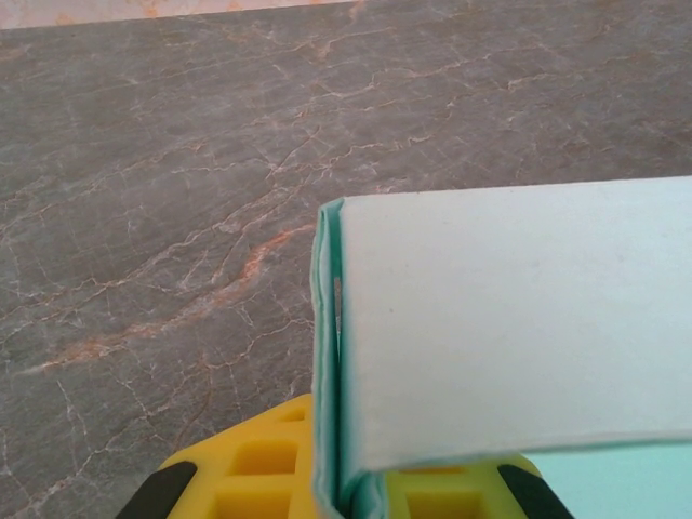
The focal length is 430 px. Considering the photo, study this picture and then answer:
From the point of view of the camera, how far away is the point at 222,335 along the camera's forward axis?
174 millimetres

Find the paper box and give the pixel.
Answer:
[508, 325]

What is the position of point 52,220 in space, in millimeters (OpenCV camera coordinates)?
(-147, -21, 215)

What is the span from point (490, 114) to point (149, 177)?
208mm

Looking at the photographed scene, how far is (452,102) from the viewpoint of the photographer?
0.903ft

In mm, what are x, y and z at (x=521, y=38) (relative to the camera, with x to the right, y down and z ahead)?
(141, -173, 328)

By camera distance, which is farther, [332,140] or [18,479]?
[332,140]

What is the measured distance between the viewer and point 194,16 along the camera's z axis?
1.174ft

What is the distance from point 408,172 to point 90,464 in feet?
0.633

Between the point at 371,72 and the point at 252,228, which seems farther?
the point at 371,72

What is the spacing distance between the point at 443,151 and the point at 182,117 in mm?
164

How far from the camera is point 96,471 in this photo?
0.471 ft

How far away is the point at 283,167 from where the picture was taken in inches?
9.35

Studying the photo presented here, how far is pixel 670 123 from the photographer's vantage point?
260 mm

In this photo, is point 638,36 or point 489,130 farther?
point 638,36

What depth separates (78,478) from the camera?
5.61 inches

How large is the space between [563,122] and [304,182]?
16.6 centimetres

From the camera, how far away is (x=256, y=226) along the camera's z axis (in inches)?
8.30
